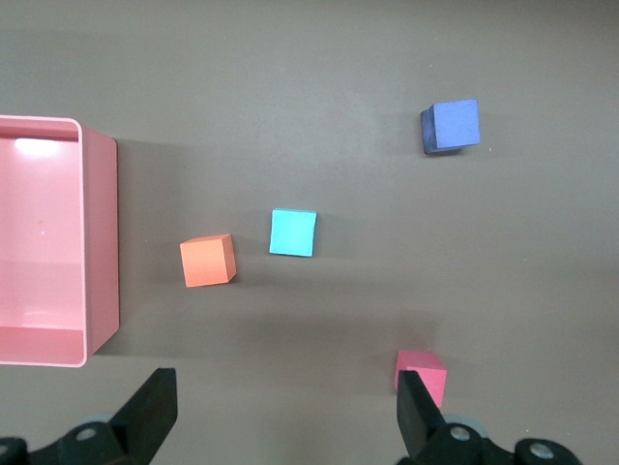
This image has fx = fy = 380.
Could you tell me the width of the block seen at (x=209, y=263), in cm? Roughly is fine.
7 centimetres.
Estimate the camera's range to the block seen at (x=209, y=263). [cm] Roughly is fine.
51 centimetres.
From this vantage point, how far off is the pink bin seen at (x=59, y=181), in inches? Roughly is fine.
22 inches.
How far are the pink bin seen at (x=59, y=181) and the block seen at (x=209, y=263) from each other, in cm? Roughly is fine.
27 centimetres.
